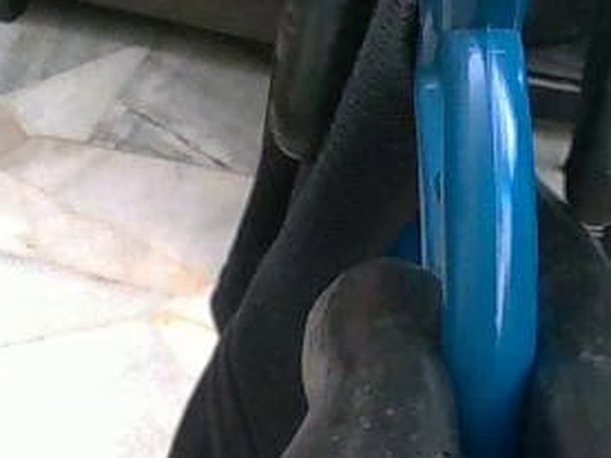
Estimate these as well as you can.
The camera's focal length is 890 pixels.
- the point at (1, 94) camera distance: 1.389 m
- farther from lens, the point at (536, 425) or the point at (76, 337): the point at (76, 337)
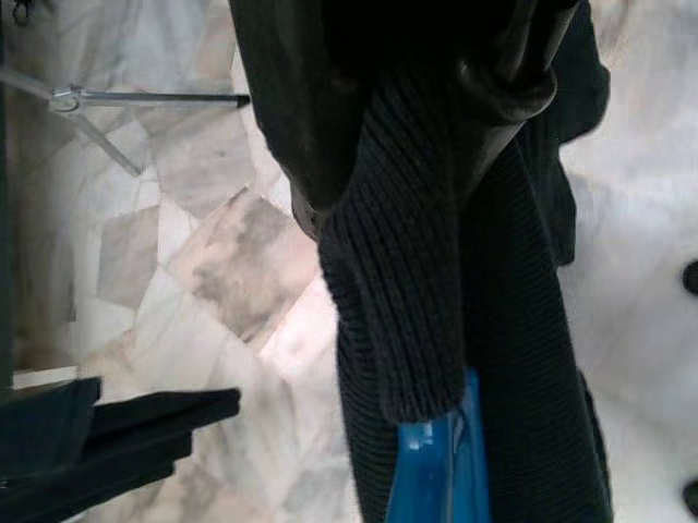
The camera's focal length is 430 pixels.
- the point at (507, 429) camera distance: 0.095 m
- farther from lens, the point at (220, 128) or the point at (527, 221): the point at (220, 128)
